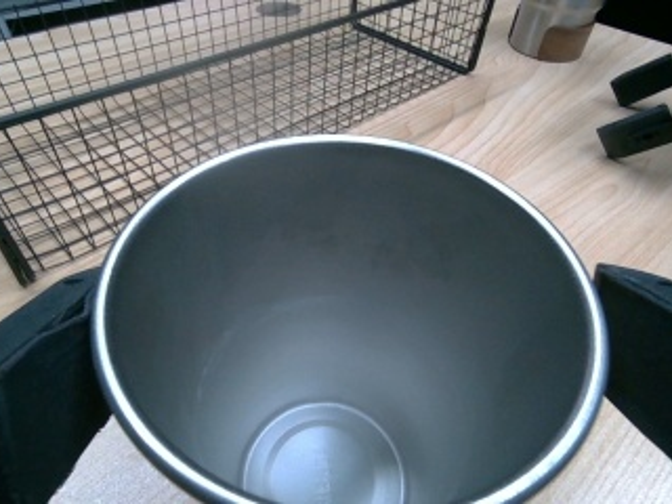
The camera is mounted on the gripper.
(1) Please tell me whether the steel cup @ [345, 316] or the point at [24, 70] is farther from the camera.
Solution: point at [24, 70]
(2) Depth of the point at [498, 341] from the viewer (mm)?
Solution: 107
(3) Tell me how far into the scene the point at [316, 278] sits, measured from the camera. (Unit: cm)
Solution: 13.6
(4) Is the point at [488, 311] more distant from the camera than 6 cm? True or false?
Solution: true
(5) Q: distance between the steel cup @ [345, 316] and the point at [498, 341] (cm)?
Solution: 5.1
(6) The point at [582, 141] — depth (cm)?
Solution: 33.3
